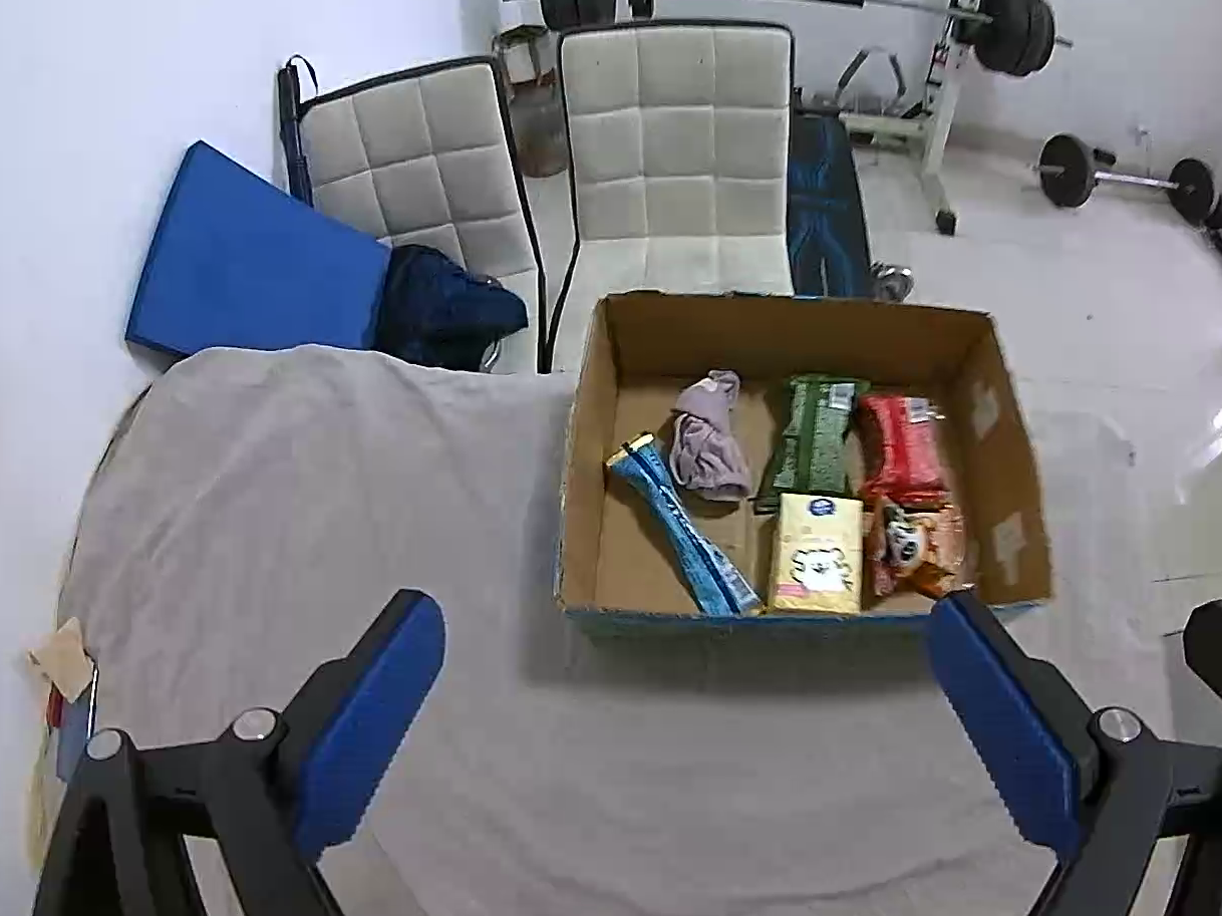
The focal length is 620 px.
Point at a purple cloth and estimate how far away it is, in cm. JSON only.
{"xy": [710, 437], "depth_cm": 51.1}
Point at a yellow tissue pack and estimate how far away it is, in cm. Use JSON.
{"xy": [814, 553], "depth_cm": 45.9}
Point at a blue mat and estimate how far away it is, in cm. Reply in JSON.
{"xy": [247, 267], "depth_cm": 75.4}
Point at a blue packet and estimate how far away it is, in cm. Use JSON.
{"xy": [683, 528], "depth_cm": 49.4}
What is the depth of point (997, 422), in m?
0.49
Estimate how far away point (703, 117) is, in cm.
103.6
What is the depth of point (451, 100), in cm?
92.3
